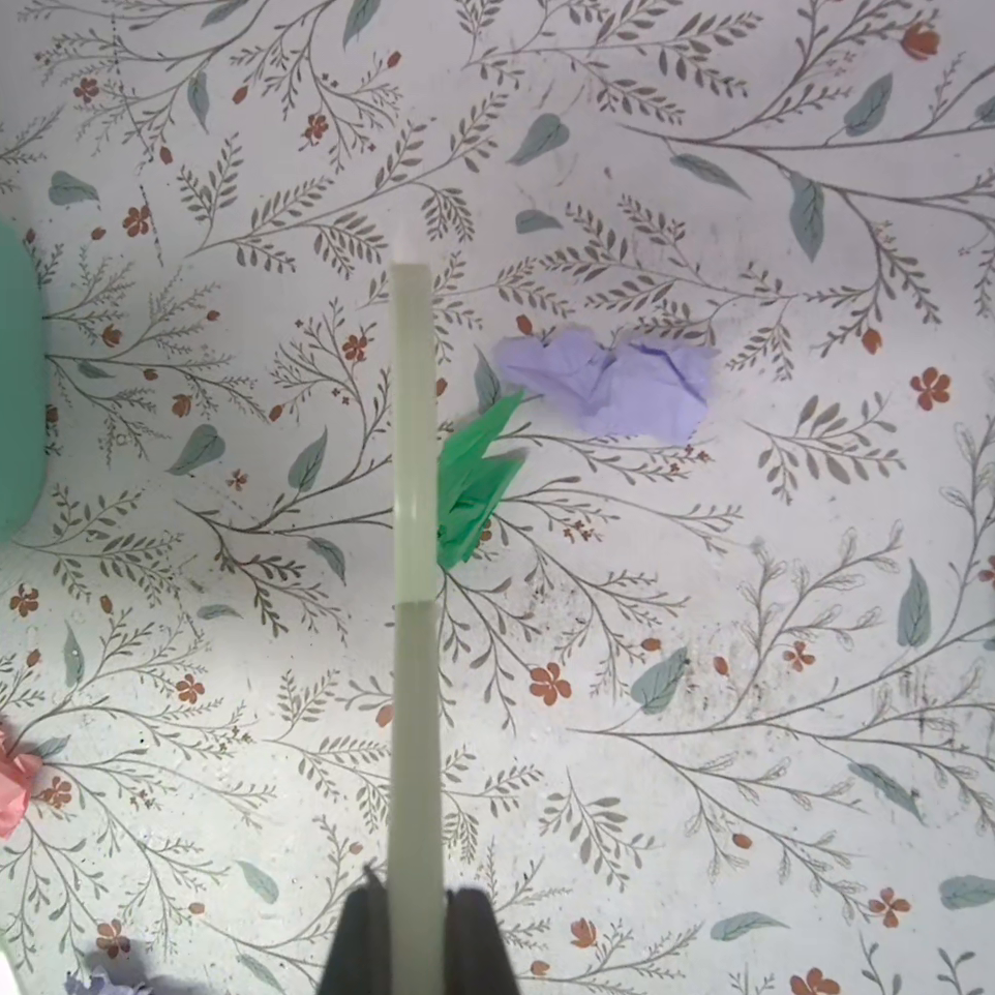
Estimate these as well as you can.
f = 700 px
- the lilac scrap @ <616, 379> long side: 9.5 cm
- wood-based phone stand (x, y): no wood-based phone stand in view
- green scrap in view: yes
